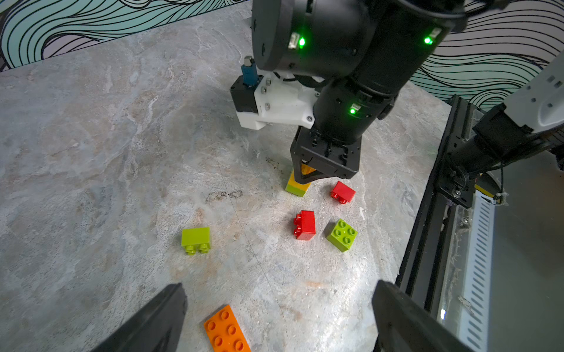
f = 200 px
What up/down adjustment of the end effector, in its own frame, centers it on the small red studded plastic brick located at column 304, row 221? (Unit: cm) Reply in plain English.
For the arm to point straight at the small red studded plastic brick located at column 304, row 221, its up/down shift in the tool frame is 8.8 cm down.

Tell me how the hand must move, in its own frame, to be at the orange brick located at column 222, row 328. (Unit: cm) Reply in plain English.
Looks like 6.2 cm left, 14.8 cm down and 6.3 cm forward.

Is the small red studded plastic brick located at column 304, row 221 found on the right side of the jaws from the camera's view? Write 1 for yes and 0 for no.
1

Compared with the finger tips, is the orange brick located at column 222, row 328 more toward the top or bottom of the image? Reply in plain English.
The orange brick located at column 222, row 328 is nearer the bottom of the image than the finger tips.

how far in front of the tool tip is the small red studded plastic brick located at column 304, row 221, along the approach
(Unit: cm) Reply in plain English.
The small red studded plastic brick located at column 304, row 221: 16.0 cm.

